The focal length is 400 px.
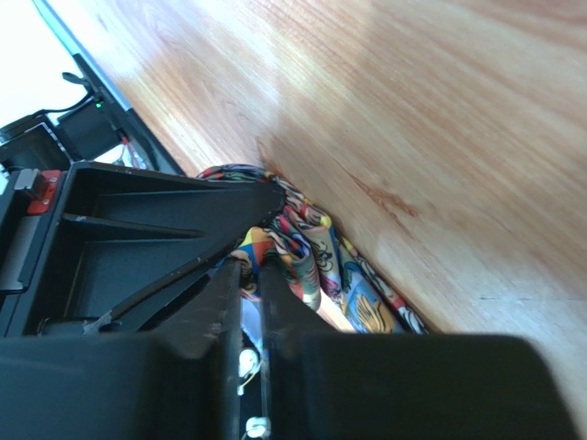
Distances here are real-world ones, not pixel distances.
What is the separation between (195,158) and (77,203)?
0.14 m

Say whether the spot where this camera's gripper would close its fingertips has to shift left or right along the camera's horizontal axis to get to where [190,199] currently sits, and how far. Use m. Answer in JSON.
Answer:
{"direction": "left", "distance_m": 0.024}

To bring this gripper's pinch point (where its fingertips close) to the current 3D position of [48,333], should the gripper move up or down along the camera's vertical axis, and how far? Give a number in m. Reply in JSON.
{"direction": "down", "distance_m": 0.019}

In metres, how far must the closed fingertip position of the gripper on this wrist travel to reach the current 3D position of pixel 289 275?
0.02

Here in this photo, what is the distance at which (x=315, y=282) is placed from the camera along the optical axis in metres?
0.14

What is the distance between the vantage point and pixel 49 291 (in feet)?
0.39

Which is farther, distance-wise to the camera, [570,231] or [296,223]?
[296,223]

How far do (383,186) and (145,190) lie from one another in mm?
95

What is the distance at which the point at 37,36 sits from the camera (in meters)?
0.63

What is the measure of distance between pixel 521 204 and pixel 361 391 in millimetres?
55

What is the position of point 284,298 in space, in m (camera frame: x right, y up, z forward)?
(-0.002, -0.020, 0.099)

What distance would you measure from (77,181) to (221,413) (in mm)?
116

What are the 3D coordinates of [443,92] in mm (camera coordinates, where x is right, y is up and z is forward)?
(26, 22, 71)

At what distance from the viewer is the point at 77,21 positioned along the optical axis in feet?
1.17

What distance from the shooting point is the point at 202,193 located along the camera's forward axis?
15.1 centimetres

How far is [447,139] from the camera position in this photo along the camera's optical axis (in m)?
0.08

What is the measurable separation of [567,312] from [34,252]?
14.5 cm

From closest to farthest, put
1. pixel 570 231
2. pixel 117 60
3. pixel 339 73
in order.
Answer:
1. pixel 570 231
2. pixel 339 73
3. pixel 117 60

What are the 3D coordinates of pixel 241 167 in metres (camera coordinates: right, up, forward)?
(-0.023, 0.023, 0.170)

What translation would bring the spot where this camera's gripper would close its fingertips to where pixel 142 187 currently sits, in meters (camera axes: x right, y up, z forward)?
(-0.044, 0.029, 0.002)

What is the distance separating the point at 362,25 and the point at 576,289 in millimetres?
61

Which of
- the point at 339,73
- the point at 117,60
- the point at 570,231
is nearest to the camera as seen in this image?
the point at 570,231

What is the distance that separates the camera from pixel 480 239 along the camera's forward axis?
0.284ft

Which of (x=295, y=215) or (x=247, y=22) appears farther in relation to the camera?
(x=295, y=215)

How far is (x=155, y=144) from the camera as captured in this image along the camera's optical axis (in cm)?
40.1

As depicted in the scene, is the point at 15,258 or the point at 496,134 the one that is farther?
the point at 15,258

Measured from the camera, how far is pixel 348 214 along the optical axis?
0.425 feet
